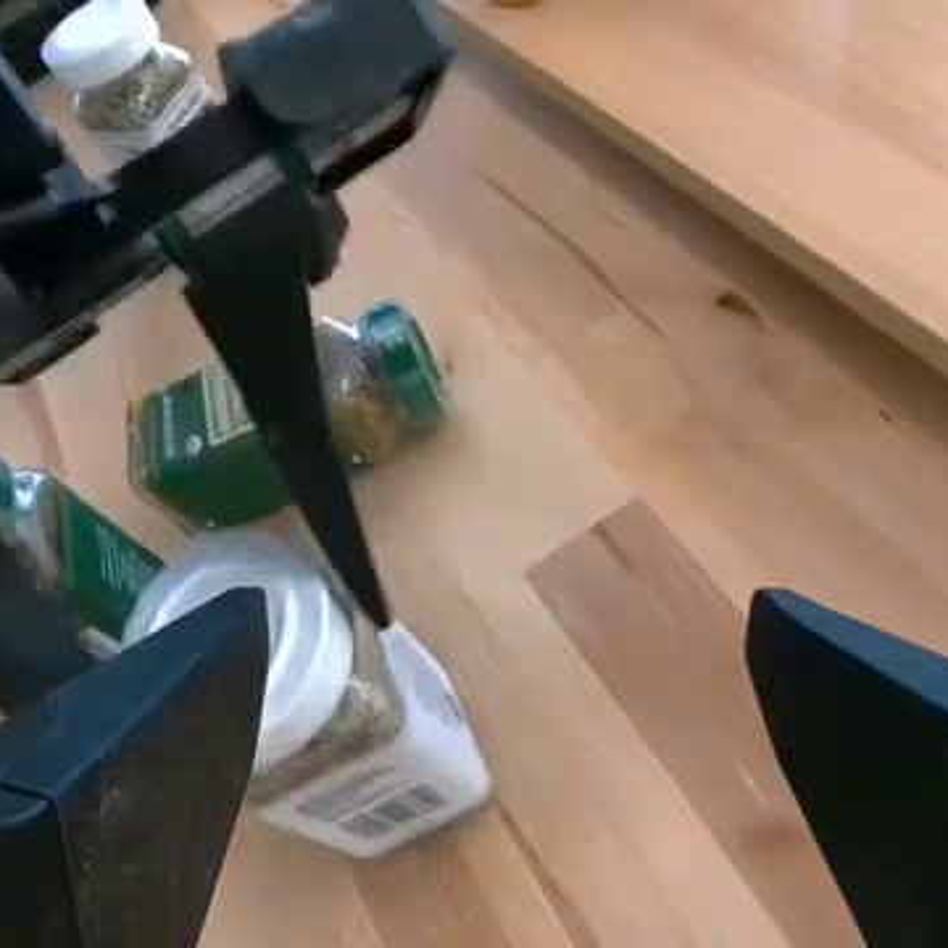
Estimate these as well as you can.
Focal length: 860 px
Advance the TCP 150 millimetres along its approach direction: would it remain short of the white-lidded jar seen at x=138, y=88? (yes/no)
yes

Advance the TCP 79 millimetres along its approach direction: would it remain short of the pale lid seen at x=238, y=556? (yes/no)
no

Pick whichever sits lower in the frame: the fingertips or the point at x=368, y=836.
the point at x=368, y=836

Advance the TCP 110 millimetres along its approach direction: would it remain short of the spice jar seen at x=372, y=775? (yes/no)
no

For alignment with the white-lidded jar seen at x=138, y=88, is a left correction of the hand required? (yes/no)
yes

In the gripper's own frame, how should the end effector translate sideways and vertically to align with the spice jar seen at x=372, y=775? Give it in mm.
left 24 millimetres; down 70 millimetres

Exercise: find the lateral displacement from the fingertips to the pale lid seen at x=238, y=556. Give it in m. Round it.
left 0.05 metres

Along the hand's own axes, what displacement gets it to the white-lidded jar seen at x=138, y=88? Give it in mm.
left 127 millimetres; up 83 millimetres; forward 270 millimetres

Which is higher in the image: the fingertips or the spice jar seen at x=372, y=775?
the fingertips

